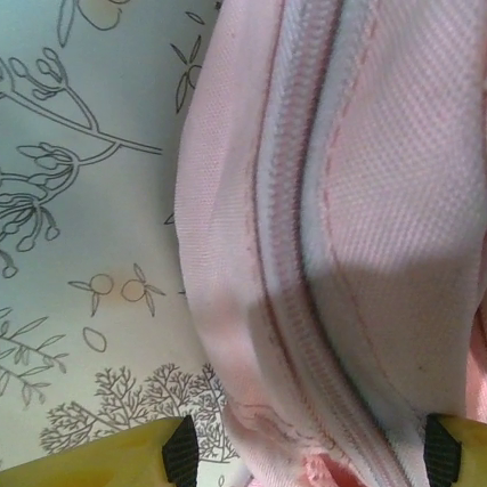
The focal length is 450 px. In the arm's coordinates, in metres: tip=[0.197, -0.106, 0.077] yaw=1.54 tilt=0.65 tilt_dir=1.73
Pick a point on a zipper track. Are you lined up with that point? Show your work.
Zipper track: pixel (310, 22)
Going straight down, the gripper lands at: (283, 410)
Error right in the image ≈ 0.004 m
Error up in the image ≈ 0.078 m
Image right, in the arm's axes = (cos(yaw), sin(yaw)) = (cos(1.54), sin(1.54)) = (0.031, 1.000)
Image up, in the arm's axes = (-sin(yaw), cos(yaw)) = (-1.000, 0.031)
Move = error right × image right + error up × image up = 0.004 × (0.031, 1.000) + 0.078 × (-1.000, 0.031) = (-0.078, 0.006) m
Goal = tip + move = (0.197, -0.106) + (-0.078, 0.006) = (0.119, -0.100) m
Distance to move = √((-0.078)² + 0.006²) = 0.078 m
Lined up (within 0.02 m)? 0.078 ≥ 0.02, so no
